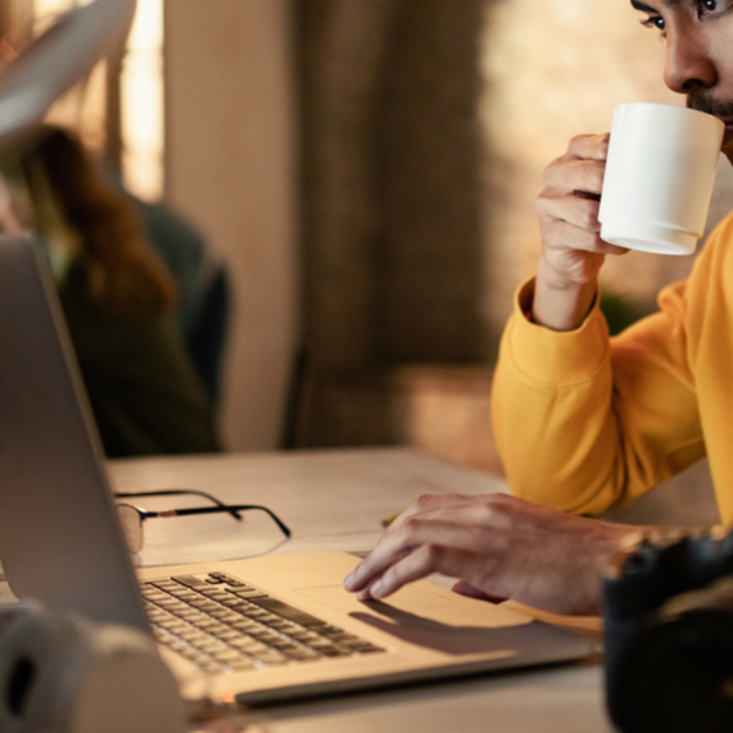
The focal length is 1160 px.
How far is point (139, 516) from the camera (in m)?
1.18
